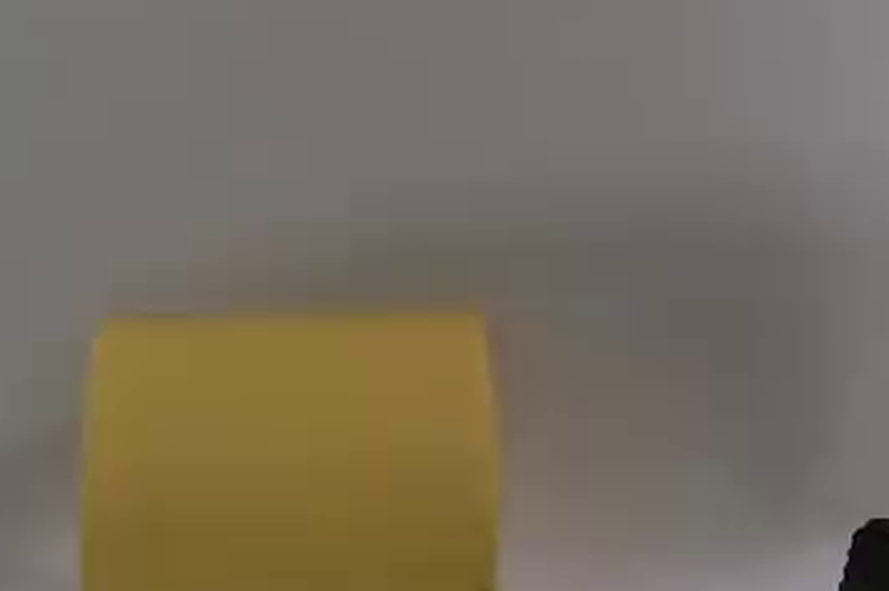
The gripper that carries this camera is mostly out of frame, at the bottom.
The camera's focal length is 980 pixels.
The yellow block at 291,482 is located 2 cm from the end effector's fingertips.
